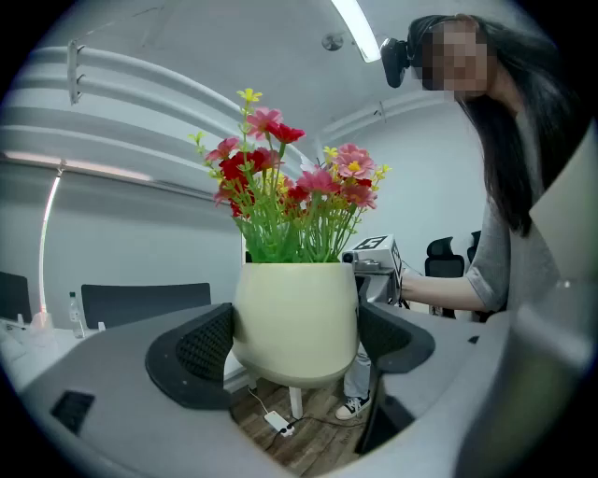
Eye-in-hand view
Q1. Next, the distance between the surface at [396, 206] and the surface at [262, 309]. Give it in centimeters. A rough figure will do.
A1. The distance is about 179 cm.

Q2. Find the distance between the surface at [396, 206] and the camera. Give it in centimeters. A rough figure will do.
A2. The surface at [396, 206] sits about 140 cm away.

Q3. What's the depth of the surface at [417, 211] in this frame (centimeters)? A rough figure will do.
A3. I'd estimate 124 cm.

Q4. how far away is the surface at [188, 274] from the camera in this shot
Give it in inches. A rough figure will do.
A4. Around 36 in.

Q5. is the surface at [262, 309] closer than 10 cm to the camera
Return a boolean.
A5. true

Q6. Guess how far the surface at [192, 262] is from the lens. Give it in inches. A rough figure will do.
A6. About 38 in from the camera.

